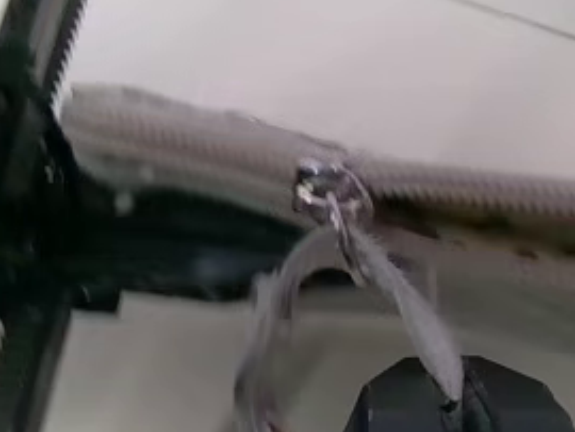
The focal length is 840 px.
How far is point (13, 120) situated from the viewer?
14.5 centimetres

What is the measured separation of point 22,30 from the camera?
6.60 inches

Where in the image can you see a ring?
[333,192]

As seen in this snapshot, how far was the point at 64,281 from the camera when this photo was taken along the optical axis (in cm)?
15.8

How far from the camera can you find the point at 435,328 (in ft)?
0.283

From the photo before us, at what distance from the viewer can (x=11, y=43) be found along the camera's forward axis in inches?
5.91
